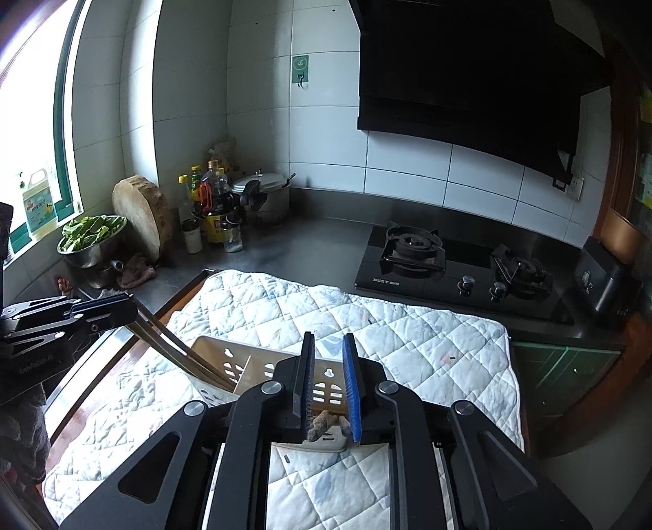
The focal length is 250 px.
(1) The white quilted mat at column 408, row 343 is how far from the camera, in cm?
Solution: 45.1 cm
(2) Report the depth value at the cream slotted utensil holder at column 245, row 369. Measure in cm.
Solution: 26.6 cm
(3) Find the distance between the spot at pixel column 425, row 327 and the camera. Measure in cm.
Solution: 47.6 cm
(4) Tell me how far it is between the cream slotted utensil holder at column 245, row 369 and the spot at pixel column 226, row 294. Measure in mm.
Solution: 329 mm
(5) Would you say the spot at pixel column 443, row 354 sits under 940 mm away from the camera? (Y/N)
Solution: Y
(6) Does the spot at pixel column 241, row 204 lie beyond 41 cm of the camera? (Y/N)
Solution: Y
